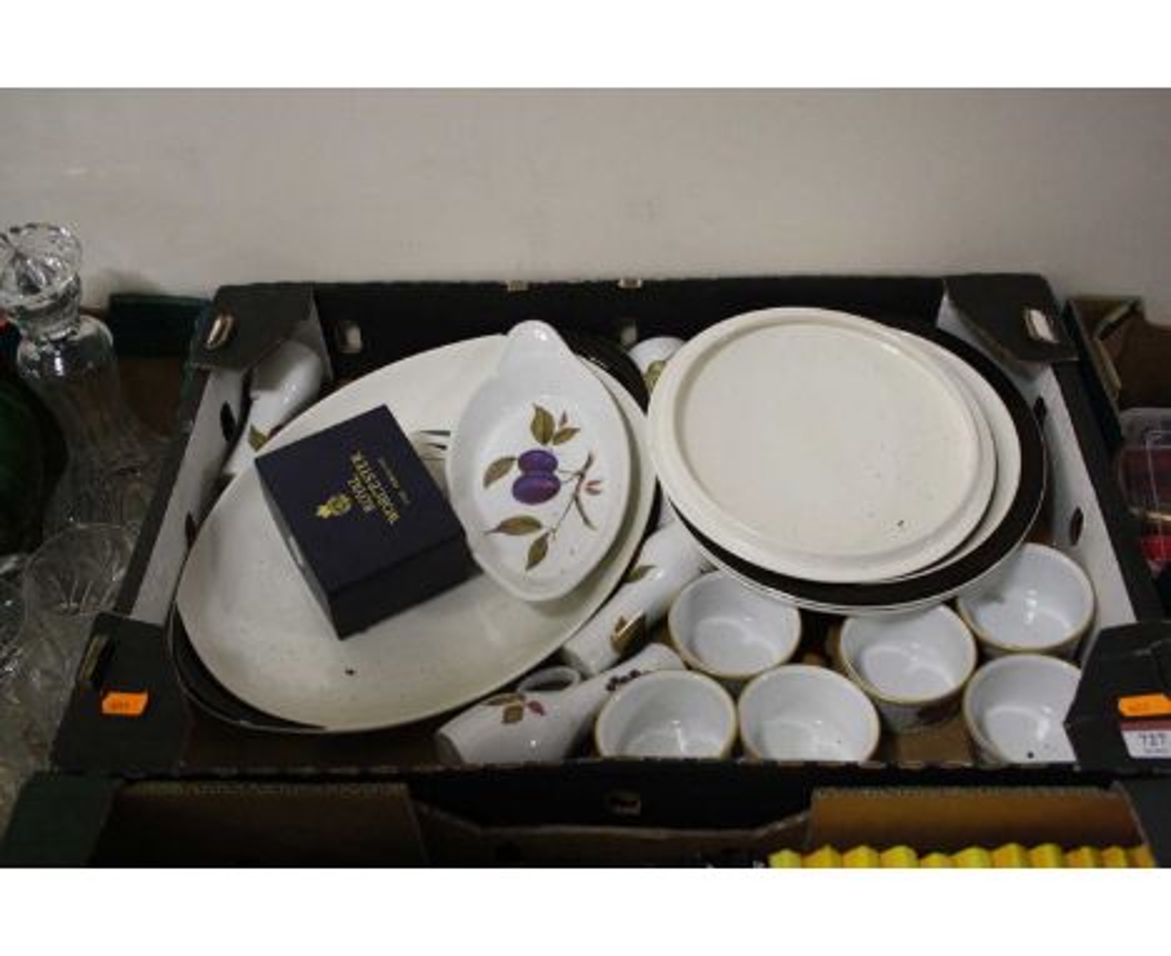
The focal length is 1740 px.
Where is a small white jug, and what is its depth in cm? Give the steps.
Position in the image: (541, 717)
Edges: (441, 757), (681, 661)
Size in pixels = sqrt((681 - 441)^2 + (757 - 661)^2) = 258 px
Actual size: about 15.3 cm
Depth = focal length * actual size / size in pixels = 1740 * 15.3 / 258 = 103.2 cm
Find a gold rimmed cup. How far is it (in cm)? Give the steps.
Position in the image: (909, 664)
Edges: (839, 646), (969, 676)
Size in pixels = sqrt((969 - 839)^2 + (676 - 646)^2) = 133 px
Actual size: about 8.5 cm
Depth = focal length * actual size / size in pixels = 1740 * 8.5 / 133 = 111.2 cm
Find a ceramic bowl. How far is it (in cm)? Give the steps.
Position in the image: (806, 717)
Edges: (739, 706), (879, 729)
Size in pixels = sqrt((879 - 739)^2 + (729 - 706)^2) = 142 px
Actual size: about 8.8 cm
Depth = focal length * actual size / size in pixels = 1740 * 8.8 / 142 = 107.8 cm
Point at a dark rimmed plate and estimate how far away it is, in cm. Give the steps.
Position in the image: (947, 571)
Edges: (801, 604), (1042, 441)
Size in pixels = sqrt((1042 - 801)^2 + (604 - 441)^2) = 291 px
Actual size: about 17.4 cm
Depth = focal length * actual size / size in pixels = 1740 * 17.4 / 291 = 104.0 cm
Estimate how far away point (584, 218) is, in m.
1.184
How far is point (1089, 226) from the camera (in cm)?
117.9
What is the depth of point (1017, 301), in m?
1.174
